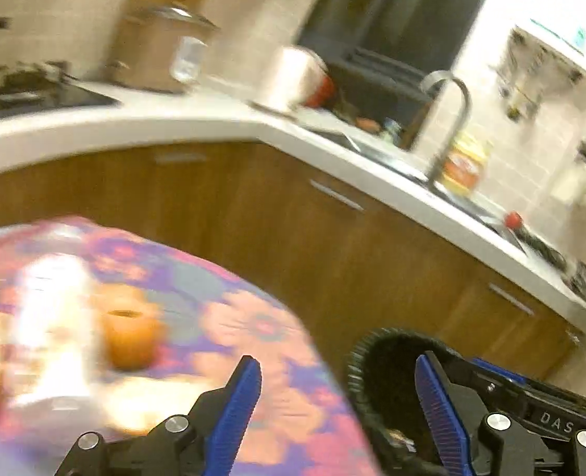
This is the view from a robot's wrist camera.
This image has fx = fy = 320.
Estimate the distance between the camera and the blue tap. Not in the image
Point to the tap, then give the depth in inches. (465, 106), 34.8 in
I'd like the distance from the camera to the surface at (175, 167). 24.9 in
is there a white counter here
Reply YES or NO. YES
At what distance from the camera does the surface at (501, 210) appear? 41.0 in
